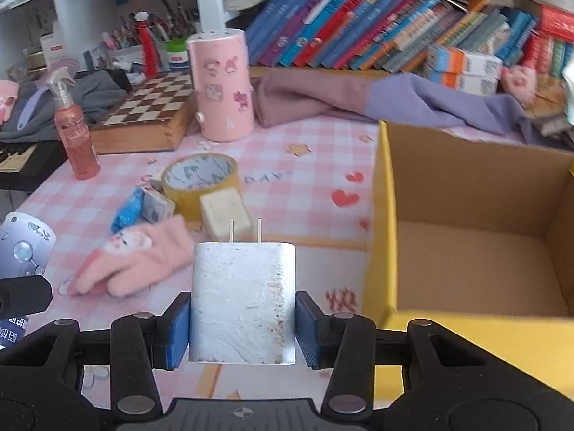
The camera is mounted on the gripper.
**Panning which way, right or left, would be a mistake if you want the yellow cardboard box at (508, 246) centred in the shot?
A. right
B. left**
B

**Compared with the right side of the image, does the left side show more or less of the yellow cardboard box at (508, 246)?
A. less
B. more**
A

